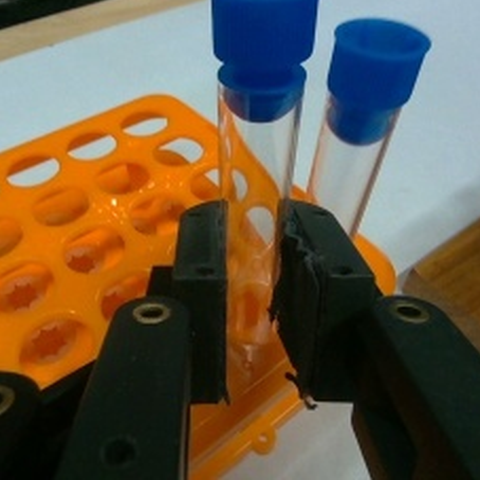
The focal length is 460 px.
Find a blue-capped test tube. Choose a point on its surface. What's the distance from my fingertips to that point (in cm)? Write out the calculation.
Where the fingertips would meet: pixel (248, 258), depth ≈ 11.4 cm
Blue-capped test tube: pixel (381, 47), depth ≈ 7.8 cm
Forward = object depth − fingertip depth = 7.8 − 11.4 = -3.6 cm
Right of the fingertips ≈ 2.0 cm
Down from the fingertips ≈ -3.8 cm
Total distance = √(forward² + right² + down²) = √((-3.6)² + 2.0² + (-3.8)²) = 5.6 cm
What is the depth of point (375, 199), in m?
0.216
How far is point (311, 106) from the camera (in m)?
0.270
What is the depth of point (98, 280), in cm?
12.7
